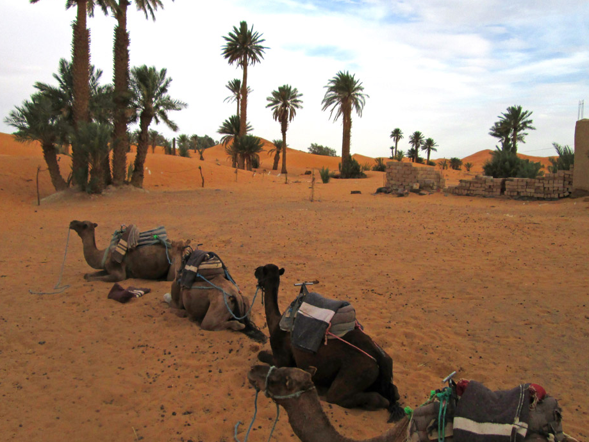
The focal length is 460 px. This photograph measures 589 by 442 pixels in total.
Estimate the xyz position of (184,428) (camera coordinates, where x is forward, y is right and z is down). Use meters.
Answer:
(3.77, -0.91, 1.71)

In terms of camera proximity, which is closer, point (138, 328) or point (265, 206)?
point (138, 328)

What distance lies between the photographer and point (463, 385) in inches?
98.3

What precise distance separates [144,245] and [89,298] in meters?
1.33

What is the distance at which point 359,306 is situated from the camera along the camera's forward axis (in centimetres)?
686

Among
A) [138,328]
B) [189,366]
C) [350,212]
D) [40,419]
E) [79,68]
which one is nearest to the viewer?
[40,419]

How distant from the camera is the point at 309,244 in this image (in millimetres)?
11172

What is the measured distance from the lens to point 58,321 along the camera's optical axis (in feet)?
20.2

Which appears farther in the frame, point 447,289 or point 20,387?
point 447,289

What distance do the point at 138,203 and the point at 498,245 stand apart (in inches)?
640

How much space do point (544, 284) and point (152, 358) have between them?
6.29 meters

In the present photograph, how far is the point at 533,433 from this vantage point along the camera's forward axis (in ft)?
7.40

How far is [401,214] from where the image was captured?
614 inches

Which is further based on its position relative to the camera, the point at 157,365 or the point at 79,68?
the point at 79,68

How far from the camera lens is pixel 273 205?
18.7 meters

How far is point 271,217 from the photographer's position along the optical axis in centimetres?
1513

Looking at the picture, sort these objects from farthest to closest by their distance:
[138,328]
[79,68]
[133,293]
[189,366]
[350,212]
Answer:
1. [79,68]
2. [350,212]
3. [133,293]
4. [138,328]
5. [189,366]

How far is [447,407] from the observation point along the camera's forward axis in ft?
8.08

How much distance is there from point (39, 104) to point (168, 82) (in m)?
6.97

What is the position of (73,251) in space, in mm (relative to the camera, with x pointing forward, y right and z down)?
(10901, -5302, 731)

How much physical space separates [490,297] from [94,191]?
21.1 meters

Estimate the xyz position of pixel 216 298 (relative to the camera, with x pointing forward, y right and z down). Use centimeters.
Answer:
(593, -101, 100)

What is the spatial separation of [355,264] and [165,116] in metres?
20.3
